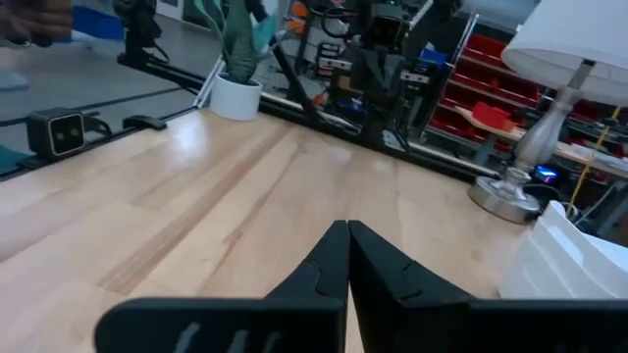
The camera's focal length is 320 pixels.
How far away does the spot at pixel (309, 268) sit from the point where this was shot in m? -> 0.070
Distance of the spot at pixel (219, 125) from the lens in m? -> 0.595
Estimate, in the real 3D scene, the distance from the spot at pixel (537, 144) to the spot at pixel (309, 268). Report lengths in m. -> 0.639
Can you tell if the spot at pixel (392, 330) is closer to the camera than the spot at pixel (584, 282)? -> yep
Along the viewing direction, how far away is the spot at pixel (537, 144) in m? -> 0.564
